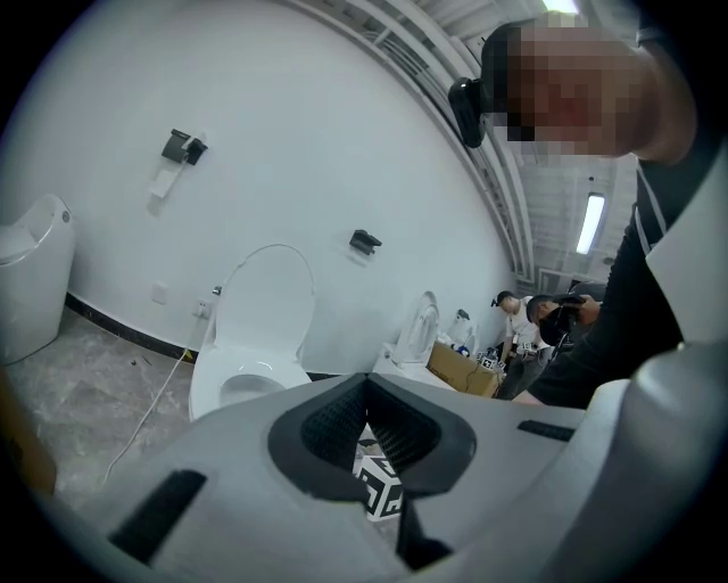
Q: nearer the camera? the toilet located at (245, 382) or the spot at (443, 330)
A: the toilet located at (245, 382)
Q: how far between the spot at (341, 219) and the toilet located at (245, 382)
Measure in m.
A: roughly 0.931 m
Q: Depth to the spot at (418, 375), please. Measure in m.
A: roughly 1.055 m
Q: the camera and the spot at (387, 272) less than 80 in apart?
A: yes
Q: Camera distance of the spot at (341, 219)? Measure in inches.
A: roughly 38.5 in
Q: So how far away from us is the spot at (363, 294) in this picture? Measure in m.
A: roughly 1.178 m
